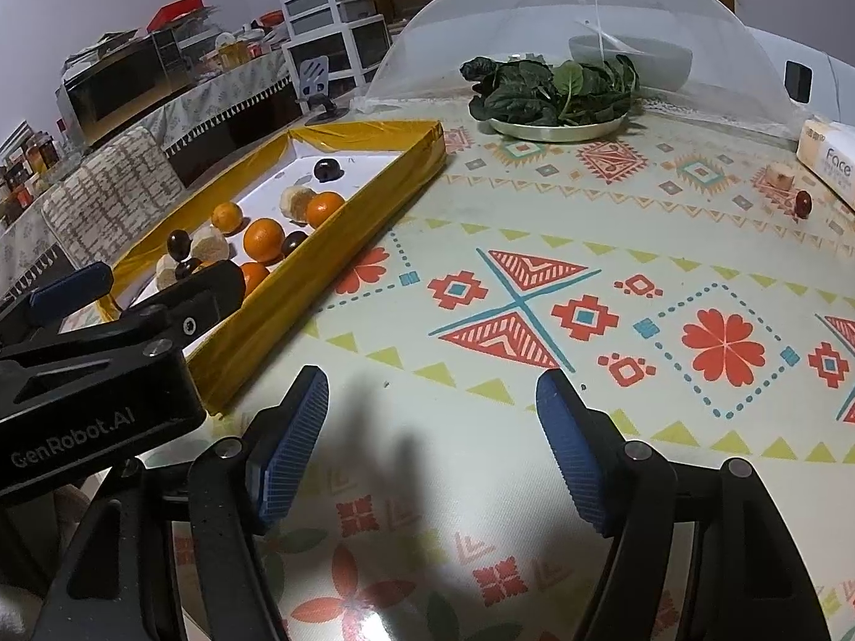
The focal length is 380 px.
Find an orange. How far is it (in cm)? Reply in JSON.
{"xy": [314, 208], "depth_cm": 29.4}
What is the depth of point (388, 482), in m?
0.15
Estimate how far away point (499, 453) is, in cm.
15.1
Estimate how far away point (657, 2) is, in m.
0.37
